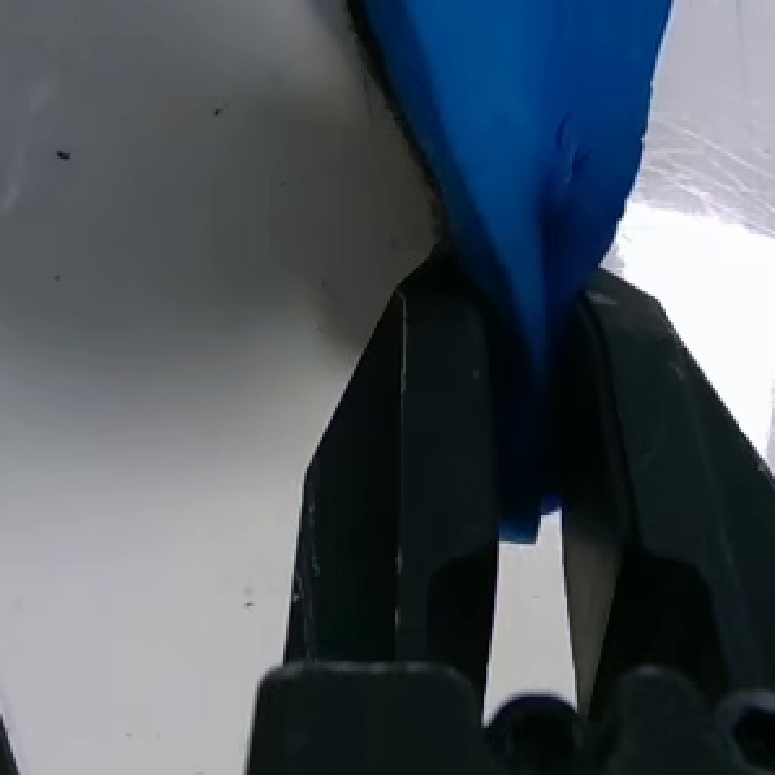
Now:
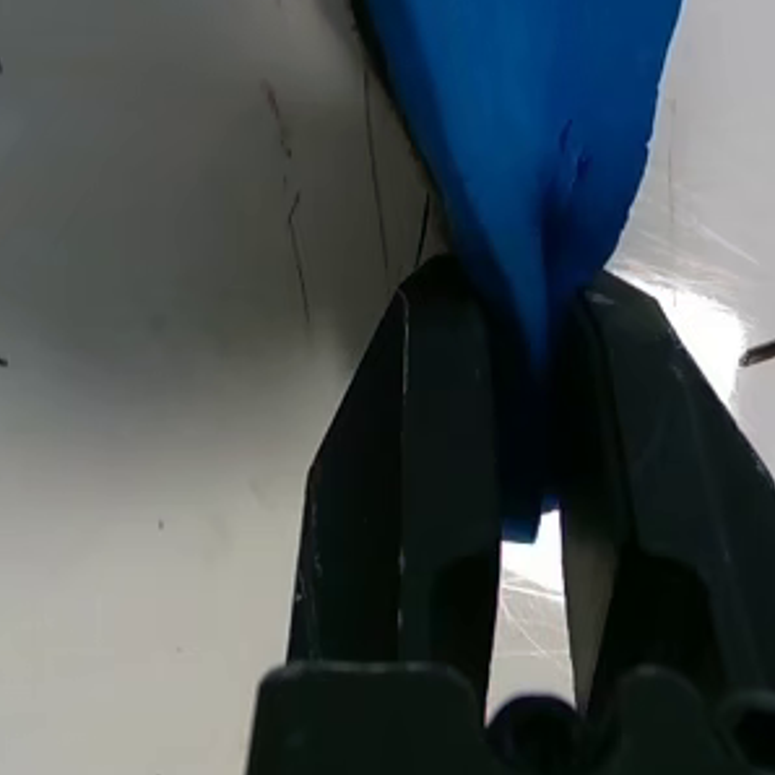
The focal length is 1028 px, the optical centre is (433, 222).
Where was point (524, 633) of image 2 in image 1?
hidden
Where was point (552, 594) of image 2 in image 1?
hidden
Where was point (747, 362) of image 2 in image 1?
out of view
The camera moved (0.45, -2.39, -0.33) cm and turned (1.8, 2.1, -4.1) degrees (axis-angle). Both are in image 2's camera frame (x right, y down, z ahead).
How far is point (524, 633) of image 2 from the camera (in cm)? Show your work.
In image 1: hidden, so can't triangulate
Estimated depth ~ 14.8 cm
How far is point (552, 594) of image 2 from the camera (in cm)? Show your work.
In image 1: hidden, so can't triangulate
Estimated depth ~ 14.7 cm
